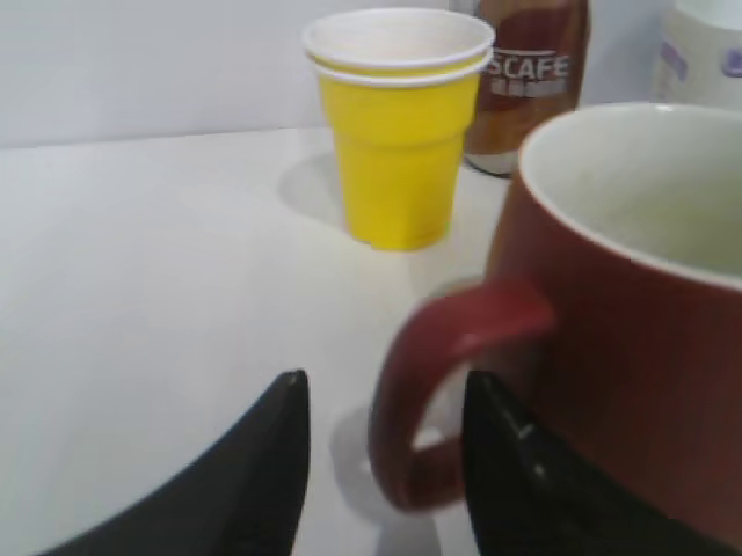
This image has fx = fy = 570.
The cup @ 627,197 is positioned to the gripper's right.
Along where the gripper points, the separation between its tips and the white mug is 4.0 in.
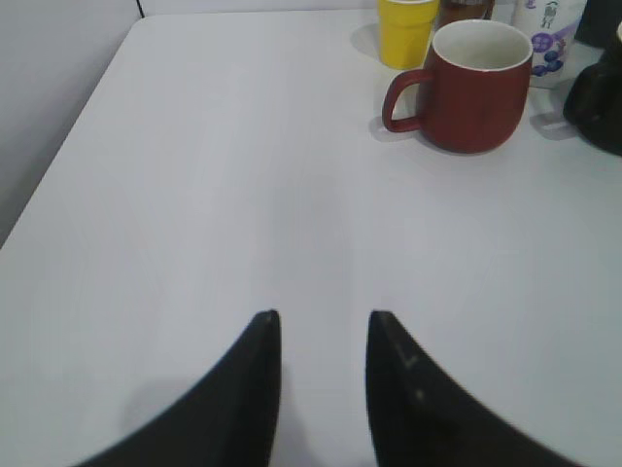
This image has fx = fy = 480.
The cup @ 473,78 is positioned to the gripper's right.
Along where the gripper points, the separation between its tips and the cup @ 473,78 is 11.1 in.
